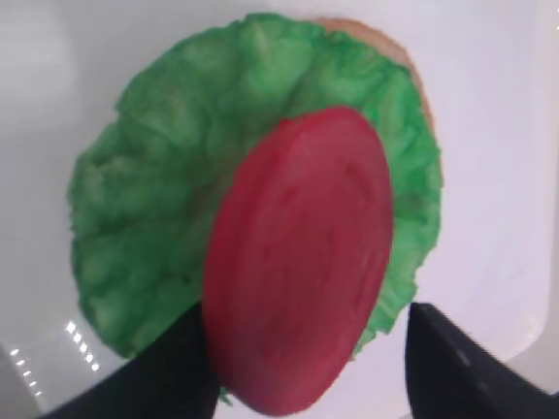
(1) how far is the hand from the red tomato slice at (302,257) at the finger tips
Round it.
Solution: roughly 2 cm
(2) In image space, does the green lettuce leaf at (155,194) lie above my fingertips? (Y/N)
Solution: Y
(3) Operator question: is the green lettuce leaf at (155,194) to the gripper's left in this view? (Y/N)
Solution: Y
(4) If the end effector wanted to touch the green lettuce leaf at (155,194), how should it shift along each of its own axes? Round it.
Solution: 4 cm to the left / 3 cm up / 2 cm forward
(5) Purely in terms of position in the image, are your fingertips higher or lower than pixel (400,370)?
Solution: higher
